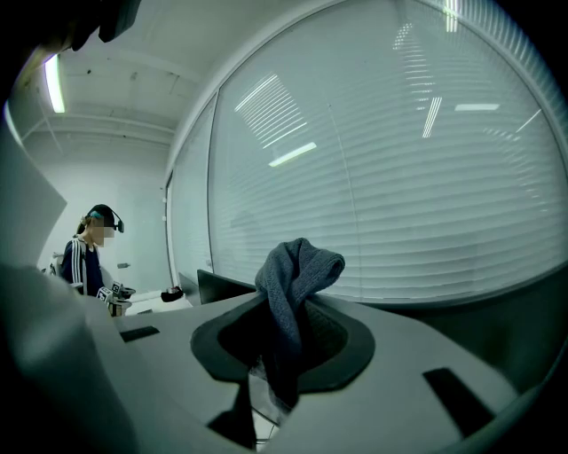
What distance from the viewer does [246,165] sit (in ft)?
1.52

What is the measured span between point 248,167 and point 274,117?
19.5 centimetres

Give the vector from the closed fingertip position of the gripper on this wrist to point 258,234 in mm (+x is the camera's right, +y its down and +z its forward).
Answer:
(-75, -23, 319)

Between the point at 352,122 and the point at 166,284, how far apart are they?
310.9 centimetres

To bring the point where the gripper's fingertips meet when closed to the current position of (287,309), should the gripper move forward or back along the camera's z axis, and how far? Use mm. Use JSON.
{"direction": "back", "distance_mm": 18}

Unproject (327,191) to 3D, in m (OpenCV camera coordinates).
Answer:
(0.098, -0.075, 0.287)

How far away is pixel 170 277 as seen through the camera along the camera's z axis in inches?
76.05

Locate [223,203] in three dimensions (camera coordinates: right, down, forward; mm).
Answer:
(-273, -97, 566)

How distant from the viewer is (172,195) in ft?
4.67

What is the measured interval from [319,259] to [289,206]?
26.3 cm

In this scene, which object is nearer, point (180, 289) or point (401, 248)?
point (401, 248)

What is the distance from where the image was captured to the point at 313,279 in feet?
0.31

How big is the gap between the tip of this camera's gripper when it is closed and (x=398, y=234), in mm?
243

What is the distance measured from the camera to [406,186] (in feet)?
0.63

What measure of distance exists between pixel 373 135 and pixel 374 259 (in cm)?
25.7

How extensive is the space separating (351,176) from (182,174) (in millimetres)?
1492

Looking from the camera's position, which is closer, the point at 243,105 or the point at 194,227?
the point at 243,105

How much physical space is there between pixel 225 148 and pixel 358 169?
59.8 cm

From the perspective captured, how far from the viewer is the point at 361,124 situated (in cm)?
22.9

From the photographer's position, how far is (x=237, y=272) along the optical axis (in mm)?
507

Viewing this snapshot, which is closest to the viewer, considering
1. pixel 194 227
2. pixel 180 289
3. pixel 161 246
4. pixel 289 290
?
pixel 289 290

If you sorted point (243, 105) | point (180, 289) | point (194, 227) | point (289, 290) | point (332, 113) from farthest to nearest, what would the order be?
point (180, 289) → point (194, 227) → point (243, 105) → point (332, 113) → point (289, 290)

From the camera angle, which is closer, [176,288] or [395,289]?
[395,289]

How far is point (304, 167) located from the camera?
320mm

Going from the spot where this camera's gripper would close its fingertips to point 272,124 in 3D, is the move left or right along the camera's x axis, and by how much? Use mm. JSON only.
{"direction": "left", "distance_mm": 30}

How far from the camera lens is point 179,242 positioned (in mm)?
1138

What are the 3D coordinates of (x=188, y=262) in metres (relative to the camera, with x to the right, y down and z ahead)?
(-0.788, 0.313, 0.946)
